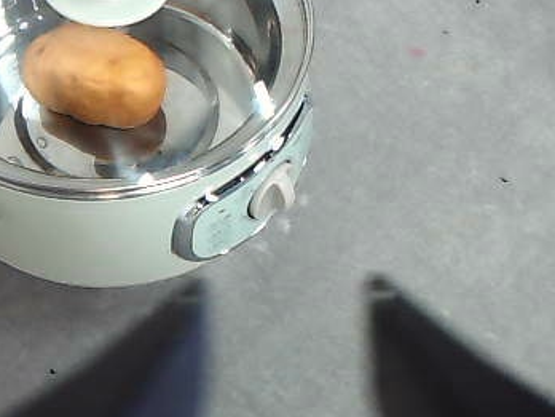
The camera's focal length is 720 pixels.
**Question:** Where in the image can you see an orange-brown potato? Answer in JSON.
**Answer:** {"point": [94, 77]}

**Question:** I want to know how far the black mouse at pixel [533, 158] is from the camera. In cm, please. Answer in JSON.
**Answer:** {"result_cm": null}

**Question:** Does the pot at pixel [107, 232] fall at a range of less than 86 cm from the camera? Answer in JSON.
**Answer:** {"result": true}

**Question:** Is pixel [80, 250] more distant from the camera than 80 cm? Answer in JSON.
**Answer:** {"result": false}

